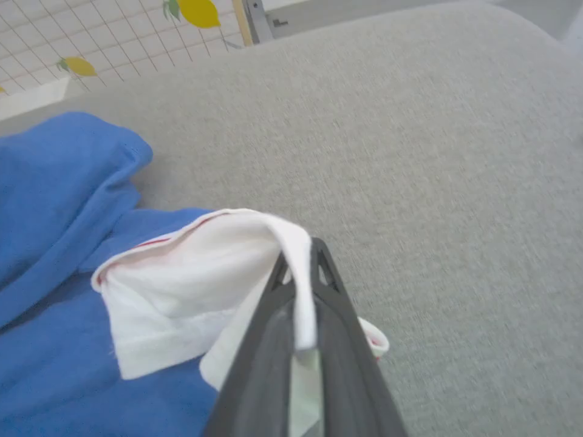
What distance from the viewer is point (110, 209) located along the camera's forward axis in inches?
7.63

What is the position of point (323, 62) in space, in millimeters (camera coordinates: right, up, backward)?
(31, 147, -279)

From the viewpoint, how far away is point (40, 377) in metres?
0.159

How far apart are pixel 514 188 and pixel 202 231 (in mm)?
197

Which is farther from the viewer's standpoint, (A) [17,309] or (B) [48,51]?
(B) [48,51]

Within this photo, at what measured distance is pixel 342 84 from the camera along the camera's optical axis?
0.847ft

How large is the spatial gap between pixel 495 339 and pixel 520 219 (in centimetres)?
7.8

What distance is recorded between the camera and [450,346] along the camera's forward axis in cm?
15.3

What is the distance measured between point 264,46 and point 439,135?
0.203 metres

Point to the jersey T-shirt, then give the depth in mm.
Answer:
(15, 255), 168 mm

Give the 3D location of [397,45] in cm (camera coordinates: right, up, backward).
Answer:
(10.1, 16.5, -28.2)

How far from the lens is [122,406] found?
15.3cm

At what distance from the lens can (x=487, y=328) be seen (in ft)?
0.511

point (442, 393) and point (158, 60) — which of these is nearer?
point (442, 393)

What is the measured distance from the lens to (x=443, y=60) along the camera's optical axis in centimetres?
26.5

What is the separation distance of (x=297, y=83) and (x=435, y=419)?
257 mm

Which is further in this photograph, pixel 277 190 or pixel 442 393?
pixel 277 190

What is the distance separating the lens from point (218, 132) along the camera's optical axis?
0.801 feet
